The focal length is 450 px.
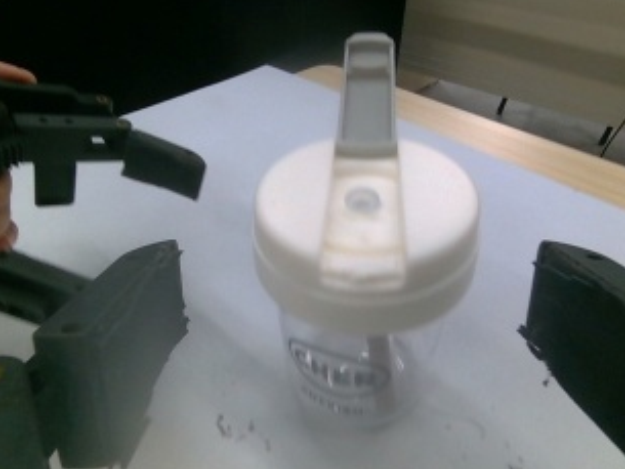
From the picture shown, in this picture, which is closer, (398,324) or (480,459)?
(398,324)

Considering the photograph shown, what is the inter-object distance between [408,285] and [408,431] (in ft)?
0.350

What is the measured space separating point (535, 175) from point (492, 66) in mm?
1217

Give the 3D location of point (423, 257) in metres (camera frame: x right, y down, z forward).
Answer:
(0.032, 0.007, 0.130)

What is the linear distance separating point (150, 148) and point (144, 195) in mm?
158

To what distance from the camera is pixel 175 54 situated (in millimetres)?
783

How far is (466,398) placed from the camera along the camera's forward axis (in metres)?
0.216

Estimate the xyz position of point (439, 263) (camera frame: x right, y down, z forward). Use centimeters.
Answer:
(3.8, 0.9, 13.3)

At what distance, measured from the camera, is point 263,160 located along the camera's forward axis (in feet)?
1.287

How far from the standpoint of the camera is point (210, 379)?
229 millimetres

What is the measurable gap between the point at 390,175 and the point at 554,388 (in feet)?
0.477

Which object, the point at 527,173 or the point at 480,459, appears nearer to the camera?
the point at 480,459

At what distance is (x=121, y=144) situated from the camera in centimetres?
21.2

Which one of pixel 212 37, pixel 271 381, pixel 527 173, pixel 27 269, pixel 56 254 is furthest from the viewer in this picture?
pixel 212 37

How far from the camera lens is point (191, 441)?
20.5 cm

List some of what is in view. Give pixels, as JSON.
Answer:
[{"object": "cup", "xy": [357, 371]}]

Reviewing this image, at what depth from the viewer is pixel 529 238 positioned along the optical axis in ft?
0.987

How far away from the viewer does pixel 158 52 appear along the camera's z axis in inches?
30.00
